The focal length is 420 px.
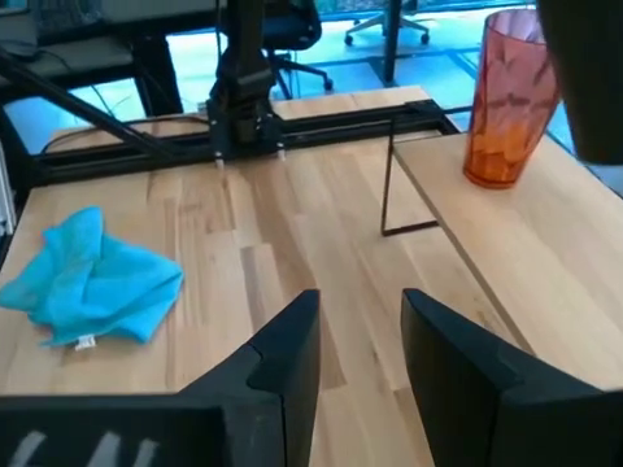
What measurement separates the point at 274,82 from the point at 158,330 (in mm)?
424

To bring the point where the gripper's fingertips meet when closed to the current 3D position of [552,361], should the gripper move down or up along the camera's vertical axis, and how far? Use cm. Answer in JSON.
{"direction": "down", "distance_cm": 7.5}

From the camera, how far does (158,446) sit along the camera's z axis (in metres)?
0.037

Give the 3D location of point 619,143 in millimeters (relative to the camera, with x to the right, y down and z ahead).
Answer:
(206, -60, 273)

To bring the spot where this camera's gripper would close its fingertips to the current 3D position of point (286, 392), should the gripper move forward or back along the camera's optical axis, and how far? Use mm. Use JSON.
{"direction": "back", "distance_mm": 48}

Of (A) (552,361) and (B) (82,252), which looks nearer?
(A) (552,361)

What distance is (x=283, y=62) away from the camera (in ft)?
9.584

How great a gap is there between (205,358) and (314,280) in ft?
0.542

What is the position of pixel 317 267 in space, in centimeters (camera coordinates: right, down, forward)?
(0.9, 4.6, 57.0)

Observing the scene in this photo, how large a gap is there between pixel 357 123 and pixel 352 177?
160 mm

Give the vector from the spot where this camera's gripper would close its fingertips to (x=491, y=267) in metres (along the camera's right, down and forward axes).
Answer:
(0.145, 0.011, 0.259)

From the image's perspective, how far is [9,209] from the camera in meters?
0.647

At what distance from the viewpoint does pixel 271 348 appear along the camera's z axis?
0.073 metres

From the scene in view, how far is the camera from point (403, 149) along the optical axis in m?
0.507

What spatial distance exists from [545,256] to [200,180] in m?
0.535

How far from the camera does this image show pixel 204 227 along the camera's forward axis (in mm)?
633

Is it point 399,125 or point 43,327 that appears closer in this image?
point 43,327

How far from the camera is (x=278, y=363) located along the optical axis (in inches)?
2.64

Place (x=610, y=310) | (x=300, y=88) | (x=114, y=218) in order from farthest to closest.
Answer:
1. (x=300, y=88)
2. (x=114, y=218)
3. (x=610, y=310)

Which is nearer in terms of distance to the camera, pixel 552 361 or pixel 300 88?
pixel 552 361

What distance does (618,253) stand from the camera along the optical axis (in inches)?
14.70

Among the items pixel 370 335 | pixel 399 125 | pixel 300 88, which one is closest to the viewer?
pixel 370 335

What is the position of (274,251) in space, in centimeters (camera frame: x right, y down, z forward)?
(-5.1, 2.5, 59.4)

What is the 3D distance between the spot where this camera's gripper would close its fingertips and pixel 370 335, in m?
0.400

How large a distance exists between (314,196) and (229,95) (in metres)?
0.211

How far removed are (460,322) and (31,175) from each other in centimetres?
79.6

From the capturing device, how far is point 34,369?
1.549 ft
